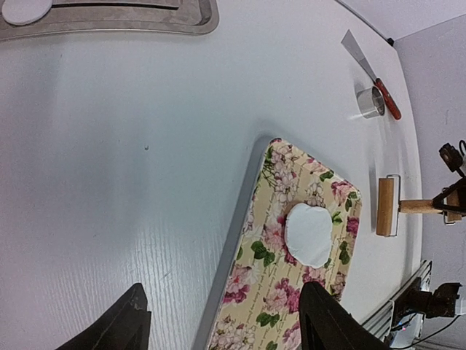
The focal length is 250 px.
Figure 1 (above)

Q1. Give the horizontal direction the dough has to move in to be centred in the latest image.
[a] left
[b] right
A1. [a]

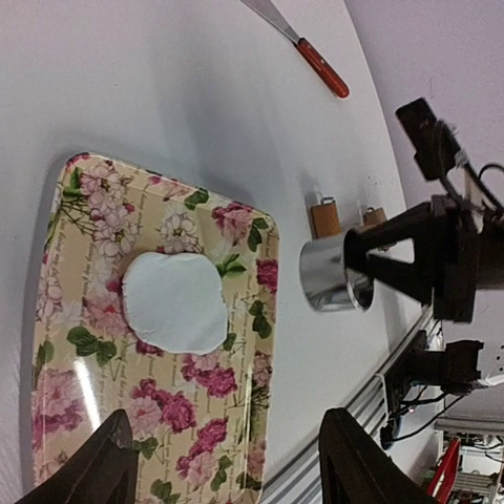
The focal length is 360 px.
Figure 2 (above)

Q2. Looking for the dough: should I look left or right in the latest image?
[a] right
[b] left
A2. [b]

